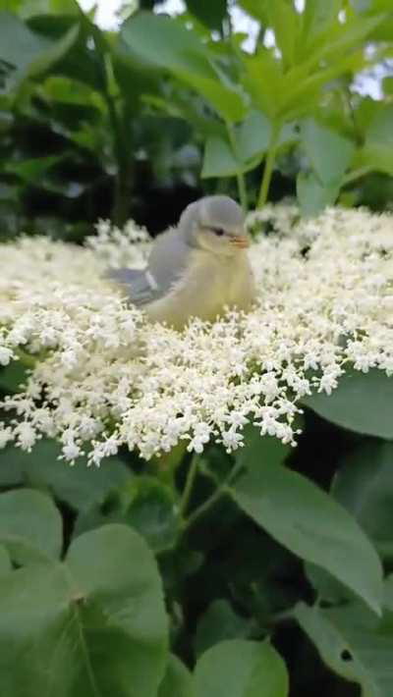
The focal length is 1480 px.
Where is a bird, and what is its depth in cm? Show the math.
Position in the image: (195, 266)
Edge pixels: (144, 311), (244, 221)
Apparent span = √((244 - 144)² + (311 - 221)²) = 135 px
Physical span ≈ 5.5 cm
Distance = focal length · physical span / apparent span = 1480 · 5.5 / 135 = 60.3 cm
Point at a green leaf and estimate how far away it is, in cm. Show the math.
Position in the image: (312, 527)
Edge pixels: (246, 474), (381, 586)
Apparent span = √((381 - 246)² + (586 - 474)²) = 175 px
Physical span ≈ 6.2 cm
Distance = focal length · physical span / apparent span = 1480 · 6.2 / 175 = 52.4 cm
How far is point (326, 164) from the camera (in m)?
0.661
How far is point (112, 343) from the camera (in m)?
0.544
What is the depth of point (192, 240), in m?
0.621
